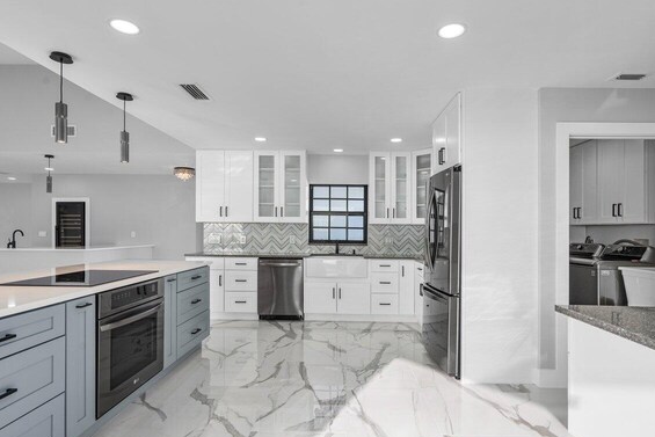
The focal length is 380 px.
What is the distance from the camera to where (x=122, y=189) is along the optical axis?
8032 mm

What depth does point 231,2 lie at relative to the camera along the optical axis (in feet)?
5.96

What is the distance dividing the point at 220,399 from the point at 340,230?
3291 mm

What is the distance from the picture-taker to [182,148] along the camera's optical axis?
5.83 meters

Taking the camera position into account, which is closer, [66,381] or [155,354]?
[66,381]

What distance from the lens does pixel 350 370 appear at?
125 inches

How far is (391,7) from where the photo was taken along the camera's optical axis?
1.82 m

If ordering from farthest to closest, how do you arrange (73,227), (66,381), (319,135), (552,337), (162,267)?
(73,227) > (319,135) > (162,267) > (552,337) > (66,381)

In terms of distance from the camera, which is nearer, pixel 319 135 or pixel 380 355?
pixel 380 355

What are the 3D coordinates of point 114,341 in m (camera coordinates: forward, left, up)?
(2.29, 1.25, -0.72)

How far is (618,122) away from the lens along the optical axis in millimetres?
2823

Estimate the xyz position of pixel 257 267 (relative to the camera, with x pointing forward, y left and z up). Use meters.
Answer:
(4.94, 0.89, -0.62)

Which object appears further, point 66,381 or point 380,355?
point 380,355

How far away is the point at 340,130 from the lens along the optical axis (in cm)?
417

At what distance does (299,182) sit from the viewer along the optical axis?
5.22 m

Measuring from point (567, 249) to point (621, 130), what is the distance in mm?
1000

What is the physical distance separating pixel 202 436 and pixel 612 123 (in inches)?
139

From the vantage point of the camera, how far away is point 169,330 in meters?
3.03

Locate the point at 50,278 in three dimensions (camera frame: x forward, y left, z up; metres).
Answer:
(2.47, 1.73, -0.38)

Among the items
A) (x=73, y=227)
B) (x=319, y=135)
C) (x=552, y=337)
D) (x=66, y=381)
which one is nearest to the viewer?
(x=66, y=381)

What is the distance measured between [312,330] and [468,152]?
8.78 ft

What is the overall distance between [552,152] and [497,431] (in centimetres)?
199

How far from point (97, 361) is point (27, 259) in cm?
544
